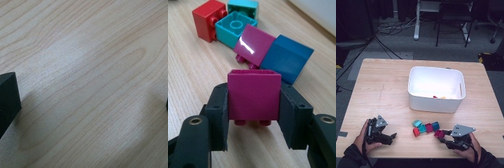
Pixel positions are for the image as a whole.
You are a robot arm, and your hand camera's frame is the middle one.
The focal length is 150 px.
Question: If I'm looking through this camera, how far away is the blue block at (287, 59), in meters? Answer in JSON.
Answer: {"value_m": 0.124}

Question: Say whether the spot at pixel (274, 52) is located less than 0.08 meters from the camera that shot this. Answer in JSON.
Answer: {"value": false}

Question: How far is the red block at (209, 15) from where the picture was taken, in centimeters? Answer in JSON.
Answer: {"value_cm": 14.5}

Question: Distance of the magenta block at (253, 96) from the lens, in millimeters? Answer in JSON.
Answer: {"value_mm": 87}

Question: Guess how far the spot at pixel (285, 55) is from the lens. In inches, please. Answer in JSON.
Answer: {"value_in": 4.9}

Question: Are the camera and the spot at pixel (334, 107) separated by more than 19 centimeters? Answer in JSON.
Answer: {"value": false}

